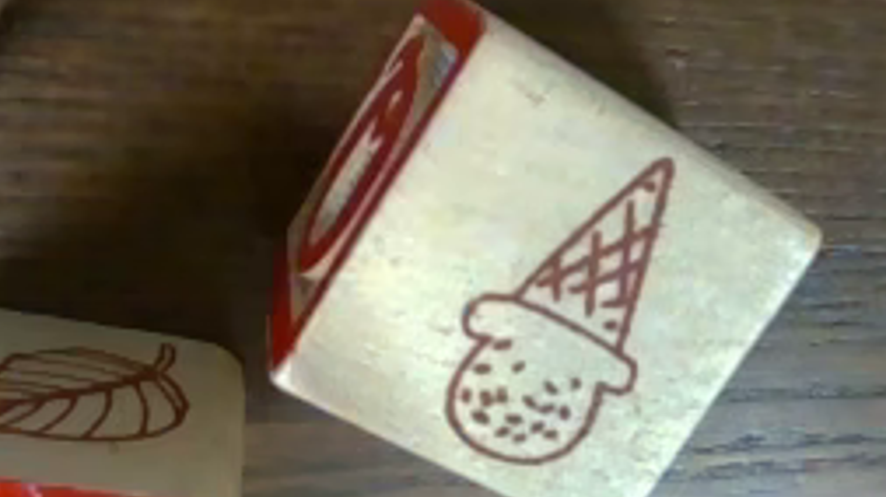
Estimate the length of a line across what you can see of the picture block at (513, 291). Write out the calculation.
Physical span ≈ 2.9 cm
Endpoints: (413, 450), (632, 107)
Span in the image = √((632 − 413)² + (450 − 107)²) = 407 px
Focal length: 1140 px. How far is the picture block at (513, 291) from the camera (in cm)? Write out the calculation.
Distance = focal length × physical span ÷ span in the image = 1140 × 2.9 ÷ 407 = 8.1 cm
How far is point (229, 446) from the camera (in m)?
0.09
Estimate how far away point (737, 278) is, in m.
0.08
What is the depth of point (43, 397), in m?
0.09
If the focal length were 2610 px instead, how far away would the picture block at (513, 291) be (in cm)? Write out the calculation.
Distance = focal length × physical span ÷ span in the image = 2610 × 2.9 ÷ 407 = 18.6 cm
